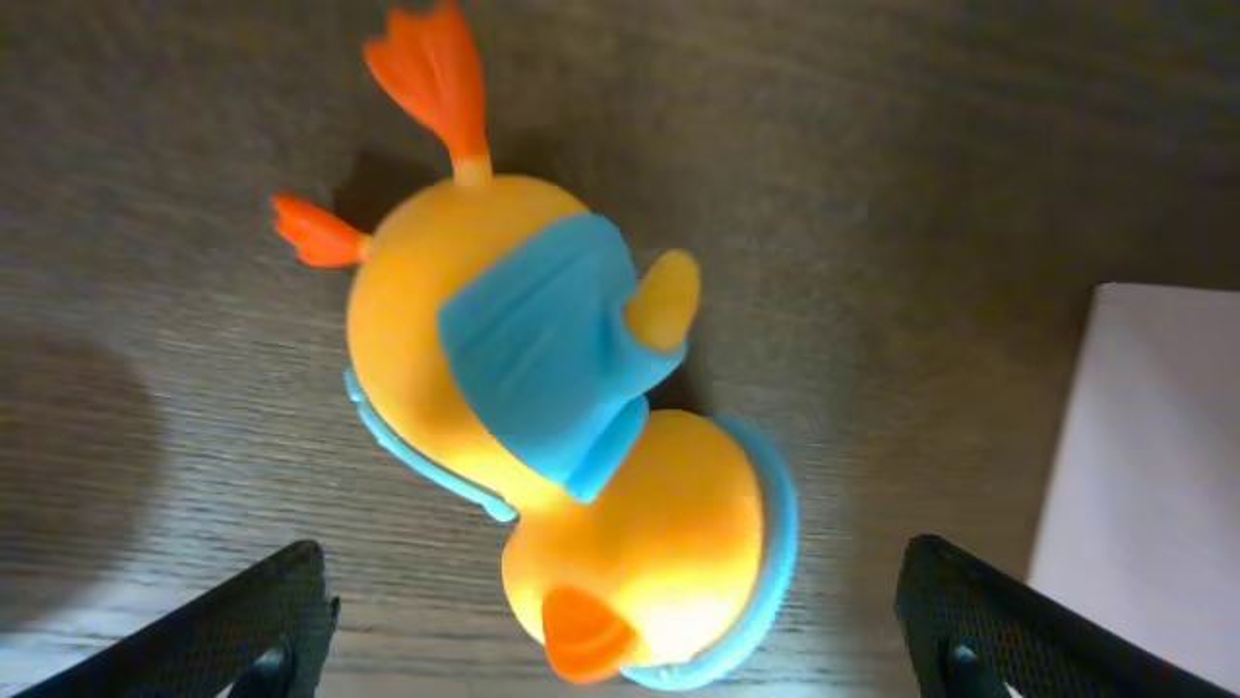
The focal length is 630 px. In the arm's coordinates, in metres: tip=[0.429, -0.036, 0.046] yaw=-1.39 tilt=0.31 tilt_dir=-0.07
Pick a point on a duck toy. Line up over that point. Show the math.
Duck toy: pixel (518, 340)
Going straight down, the gripper lands at: (613, 555)
Gap right in the image ≈ -0.014 m
Gap up in the image ≈ 0.035 m
Image right, in the arm's axes = (cos(yaw), sin(yaw)) = (cos(-1.39), sin(-1.39)) = (0.180, -0.984)
Image up, in the arm's axes = (-sin(yaw), cos(yaw)) = (0.984, 0.180)
Move = gap right × image right + gap up × image up = -0.014 × (0.180, -0.984) + 0.035 × (0.984, 0.180) = (0.032, 0.020) m
Goal = tip + move = (0.429, -0.036) + (0.032, 0.020) = (0.461, -0.016) m
Distance to move = √(0.032² + 0.020²) = 0.038 m
Lined up before the move (within 0.02 m)? 0.038 ≥ 0.02, so no
